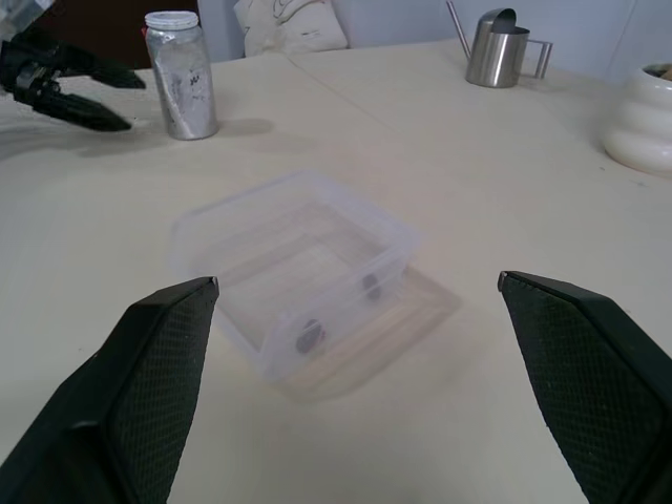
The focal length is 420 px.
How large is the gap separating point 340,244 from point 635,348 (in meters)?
0.233

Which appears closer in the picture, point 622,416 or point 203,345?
point 622,416

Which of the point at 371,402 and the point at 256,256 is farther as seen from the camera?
the point at 256,256

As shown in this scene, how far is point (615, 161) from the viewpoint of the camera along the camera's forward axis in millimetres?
419

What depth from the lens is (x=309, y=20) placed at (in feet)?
3.398

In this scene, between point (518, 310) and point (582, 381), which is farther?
point (518, 310)

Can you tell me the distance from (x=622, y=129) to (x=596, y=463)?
0.445 meters

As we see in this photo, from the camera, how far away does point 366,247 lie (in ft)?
0.962

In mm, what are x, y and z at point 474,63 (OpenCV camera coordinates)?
(210, -273, 596)

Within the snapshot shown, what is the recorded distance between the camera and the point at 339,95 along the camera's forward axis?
55.7cm

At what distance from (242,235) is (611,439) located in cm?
25.6

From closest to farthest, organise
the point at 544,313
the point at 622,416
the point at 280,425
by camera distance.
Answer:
the point at 622,416 → the point at 544,313 → the point at 280,425

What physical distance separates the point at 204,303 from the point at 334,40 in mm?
1106

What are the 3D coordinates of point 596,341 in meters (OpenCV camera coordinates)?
(0.044, 0.015, 0.067)

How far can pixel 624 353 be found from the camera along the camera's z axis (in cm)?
6.3

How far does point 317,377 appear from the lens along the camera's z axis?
21.0 centimetres

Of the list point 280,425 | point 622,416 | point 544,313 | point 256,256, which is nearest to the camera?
point 622,416

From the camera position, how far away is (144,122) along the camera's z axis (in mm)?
465

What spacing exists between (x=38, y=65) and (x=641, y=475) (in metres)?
0.454

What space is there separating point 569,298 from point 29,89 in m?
0.429

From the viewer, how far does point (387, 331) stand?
23.5 cm

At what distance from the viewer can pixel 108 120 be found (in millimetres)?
401

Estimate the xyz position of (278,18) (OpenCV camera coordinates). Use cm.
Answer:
(-12.9, -60.0, 105.8)
